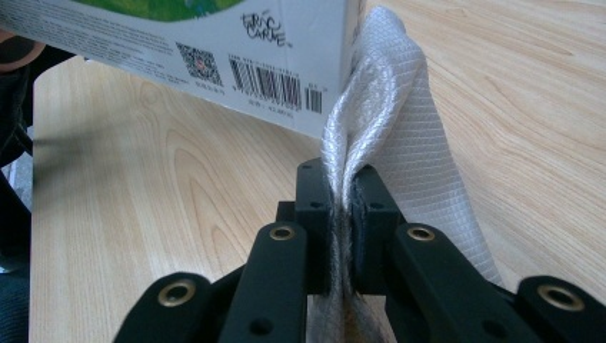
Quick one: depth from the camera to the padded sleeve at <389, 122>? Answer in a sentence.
The padded sleeve at <389, 122> sits 9.4 centimeters from the camera.

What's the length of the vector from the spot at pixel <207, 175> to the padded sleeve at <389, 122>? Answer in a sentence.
The 3D distance between the spot at pixel <207, 175> and the padded sleeve at <389, 122> comes to 17.1 centimeters.

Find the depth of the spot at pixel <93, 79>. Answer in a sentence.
The estimated depth of the spot at pixel <93, 79> from the camera is 36.1 centimeters.

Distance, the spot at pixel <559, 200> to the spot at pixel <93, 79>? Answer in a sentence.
Between the spot at pixel <559, 200> and the spot at pixel <93, 79>, the distance is 44.8 centimeters.

